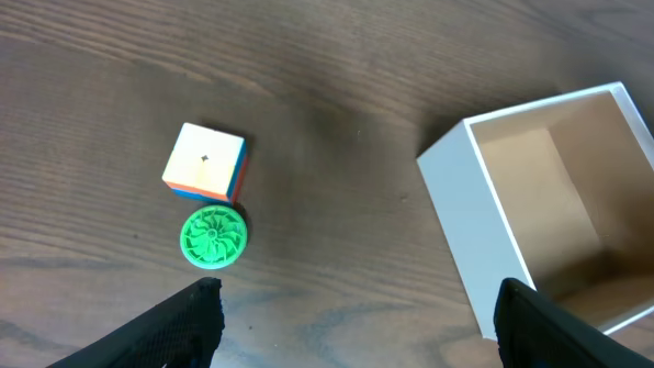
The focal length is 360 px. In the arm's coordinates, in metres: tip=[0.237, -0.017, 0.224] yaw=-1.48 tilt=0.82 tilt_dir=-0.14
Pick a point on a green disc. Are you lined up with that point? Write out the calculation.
Green disc: pixel (213, 232)
Spot straight below the gripper: (287, 294)
Gap right in the image ≈ -0.065 m
Gap up in the image ≈ 0.047 m
Image right, in the arm's axes = (cos(yaw), sin(yaw)) = (cos(-1.48), sin(-1.48)) = (0.091, -0.996)
Image up, in the arm's axes = (-sin(yaw), cos(yaw)) = (0.996, 0.091)
Move = gap right × image right + gap up × image up = -0.065 × (0.091, -0.996) + 0.047 × (0.996, 0.091) = (0.041, 0.069) m
Target = tip + move = (0.237, -0.017) + (0.041, 0.069) = (0.278, 0.052) m
Distance to move = √(0.041² + 0.069²) = 0.080 m
Lined up (within 0.02 m)? 0.080 ≥ 0.02, so no
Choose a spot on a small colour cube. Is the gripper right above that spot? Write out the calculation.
Small colour cube: pixel (203, 171)
Spot straight below the gripper: (287, 294)
Gap right in the image ≈ -0.075 m
Gap up in the image ≈ 0.089 m
Image right, in the arm's axes = (cos(yaw), sin(yaw)) = (cos(-1.48), sin(-1.48)) = (0.091, -0.996)
Image up, in the arm's axes = (-sin(yaw), cos(yaw)) = (0.996, 0.091)
Move = gap right × image right + gap up × image up = -0.075 × (0.091, -0.996) + 0.089 × (0.996, 0.091) = (0.082, 0.083) m
Target = tip + move = (0.237, -0.017) + (0.082, 0.083) = (0.319, 0.066) m
Distance to move = √(0.082² + 0.083²) = 0.117 m
Lined up (within 0.02 m)? 0.117 ≥ 0.02, so no
